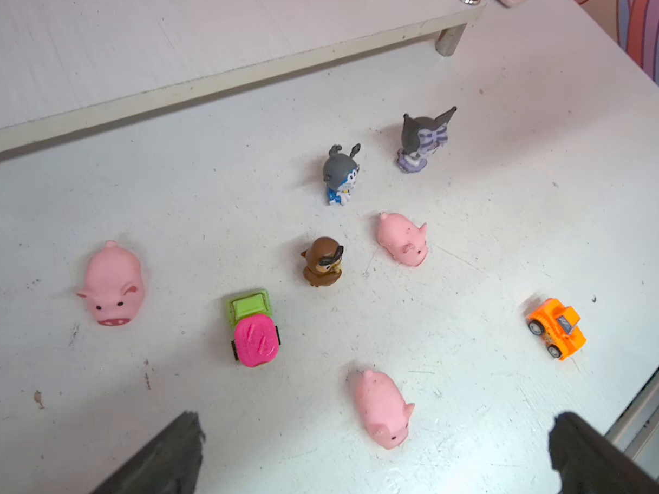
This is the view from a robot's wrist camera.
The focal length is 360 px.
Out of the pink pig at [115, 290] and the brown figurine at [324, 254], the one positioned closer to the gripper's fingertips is the brown figurine.
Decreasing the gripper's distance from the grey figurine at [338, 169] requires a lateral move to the left.
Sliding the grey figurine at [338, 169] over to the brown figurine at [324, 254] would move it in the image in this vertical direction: down.
